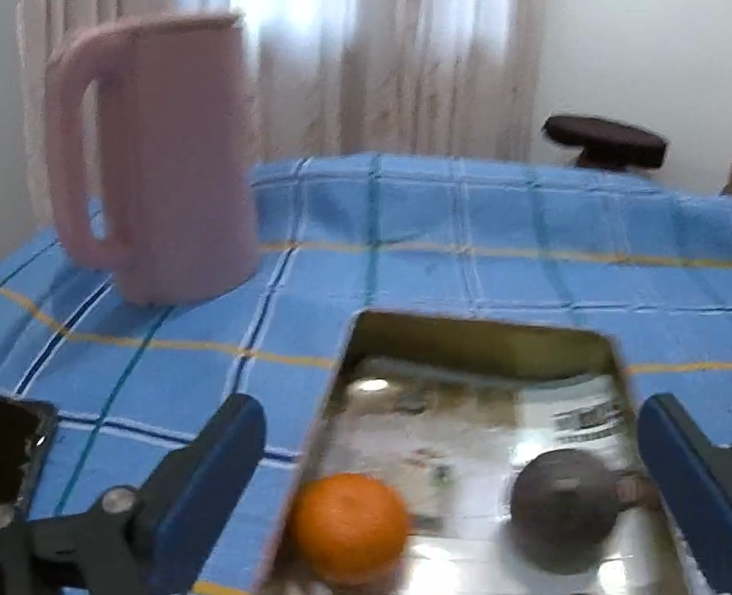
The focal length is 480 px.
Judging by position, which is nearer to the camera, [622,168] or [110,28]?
[110,28]

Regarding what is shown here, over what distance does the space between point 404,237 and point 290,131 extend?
922mm

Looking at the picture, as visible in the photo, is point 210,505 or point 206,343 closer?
point 210,505

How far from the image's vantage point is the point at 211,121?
1.042 ft

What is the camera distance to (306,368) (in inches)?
11.54

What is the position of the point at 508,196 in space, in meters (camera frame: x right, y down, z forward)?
(0.136, -0.097, 0.438)

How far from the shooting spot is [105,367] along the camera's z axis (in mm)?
285

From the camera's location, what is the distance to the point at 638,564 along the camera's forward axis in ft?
0.540

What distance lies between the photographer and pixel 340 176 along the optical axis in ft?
1.501

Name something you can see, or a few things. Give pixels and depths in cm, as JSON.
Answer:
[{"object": "shallow rectangular metal tray", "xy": [384, 349], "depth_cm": 28.4}, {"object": "blue checked worktop", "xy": [463, 232], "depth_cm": 43.1}, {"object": "dark purple round fruit", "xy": [564, 510], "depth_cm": 15.6}]

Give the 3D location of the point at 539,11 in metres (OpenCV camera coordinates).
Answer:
(0.856, -1.494, 2.048)

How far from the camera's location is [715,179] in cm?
199.0

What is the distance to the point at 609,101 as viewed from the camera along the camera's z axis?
7.160 ft

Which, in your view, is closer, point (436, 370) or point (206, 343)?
point (436, 370)

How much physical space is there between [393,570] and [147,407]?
0.555ft

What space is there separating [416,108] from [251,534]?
5.232 feet

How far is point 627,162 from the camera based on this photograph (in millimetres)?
1866

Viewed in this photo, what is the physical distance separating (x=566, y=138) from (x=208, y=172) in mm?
1982
